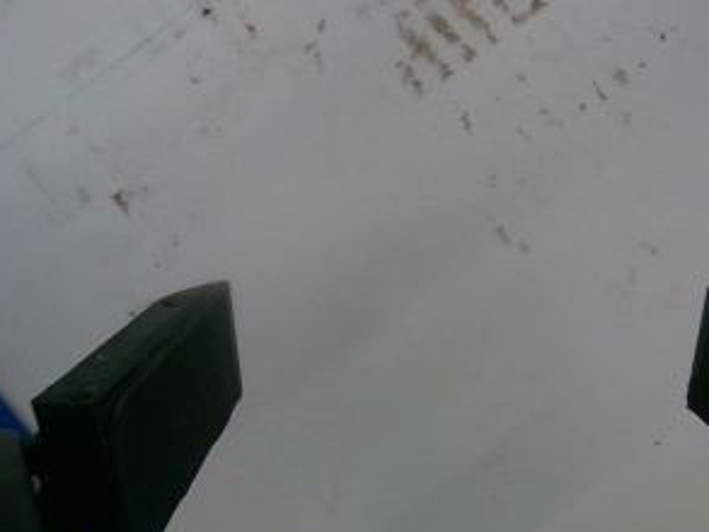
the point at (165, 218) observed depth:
20 centimeters
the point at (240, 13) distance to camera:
20 centimeters
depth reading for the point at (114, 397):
6 centimeters
